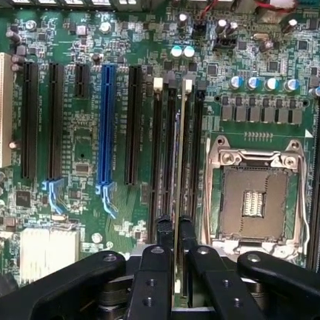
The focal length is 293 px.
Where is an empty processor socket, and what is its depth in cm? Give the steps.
Position in the image: (255, 198)
Opposite edges: (251, 239), (256, 168)
Apparent size = sqrt((256 - 251)^2 + (239 - 168)^2) = 71 px
Actual size: about 5.5 cm
Distance = focal length * actual size / apparent size = 293 * 5.5 / 71 = 22.7 cm
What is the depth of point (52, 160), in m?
0.223
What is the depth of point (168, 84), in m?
0.220
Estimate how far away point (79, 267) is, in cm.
9.4
